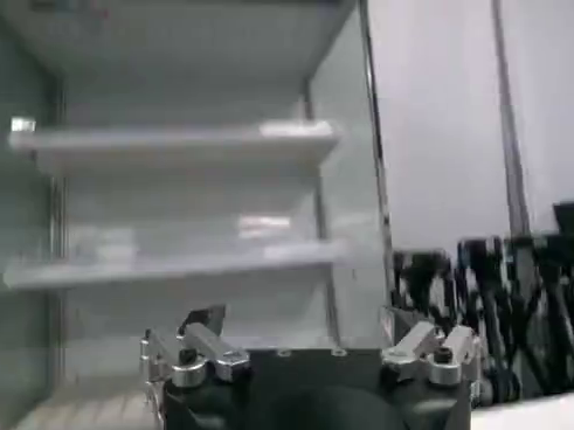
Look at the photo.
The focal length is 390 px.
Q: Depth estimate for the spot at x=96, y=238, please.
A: Close to 1279 millimeters.
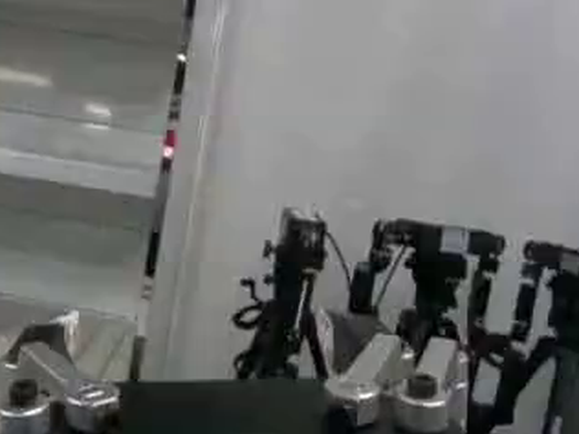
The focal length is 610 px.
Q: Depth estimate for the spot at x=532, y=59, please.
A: Close to 1603 millimeters.
